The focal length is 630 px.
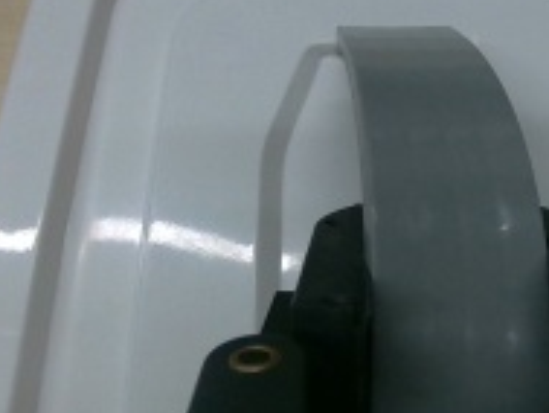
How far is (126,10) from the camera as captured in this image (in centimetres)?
18.5

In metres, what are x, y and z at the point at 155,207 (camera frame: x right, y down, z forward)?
(-0.026, 0.000, 0.151)

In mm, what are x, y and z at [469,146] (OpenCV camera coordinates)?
(28, -9, 89)

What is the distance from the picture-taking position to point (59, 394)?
0.128 metres

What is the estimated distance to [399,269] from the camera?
8.2 cm

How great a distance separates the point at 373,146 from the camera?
90 millimetres

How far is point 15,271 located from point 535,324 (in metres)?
0.118

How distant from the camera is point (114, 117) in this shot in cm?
17.1

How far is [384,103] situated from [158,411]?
0.068 metres

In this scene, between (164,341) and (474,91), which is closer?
(474,91)

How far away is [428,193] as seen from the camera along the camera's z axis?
0.281 ft

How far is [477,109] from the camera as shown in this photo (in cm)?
9.3

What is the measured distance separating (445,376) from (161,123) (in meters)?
0.110

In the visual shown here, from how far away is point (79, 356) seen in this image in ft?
0.430

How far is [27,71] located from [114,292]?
7.1cm

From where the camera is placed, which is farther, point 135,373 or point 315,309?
point 135,373

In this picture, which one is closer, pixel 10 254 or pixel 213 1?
pixel 10 254

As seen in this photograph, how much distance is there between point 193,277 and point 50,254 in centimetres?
3.9

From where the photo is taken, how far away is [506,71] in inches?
5.82

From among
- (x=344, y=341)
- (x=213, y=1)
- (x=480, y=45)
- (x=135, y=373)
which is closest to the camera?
(x=344, y=341)

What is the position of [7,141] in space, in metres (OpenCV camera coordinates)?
(-0.064, -0.016, 0.170)

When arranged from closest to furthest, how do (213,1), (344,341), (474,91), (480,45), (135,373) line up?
1. (344,341)
2. (474,91)
3. (135,373)
4. (480,45)
5. (213,1)
